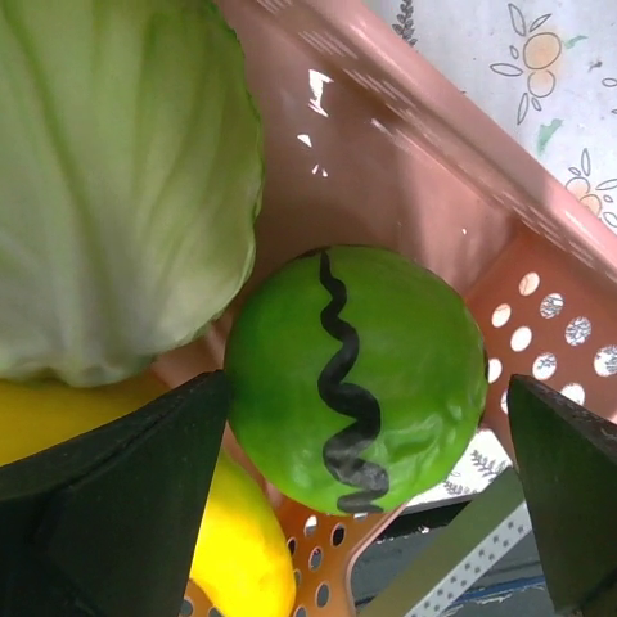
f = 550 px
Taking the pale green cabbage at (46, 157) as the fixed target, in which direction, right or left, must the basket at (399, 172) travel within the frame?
left
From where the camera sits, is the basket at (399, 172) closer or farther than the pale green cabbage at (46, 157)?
farther
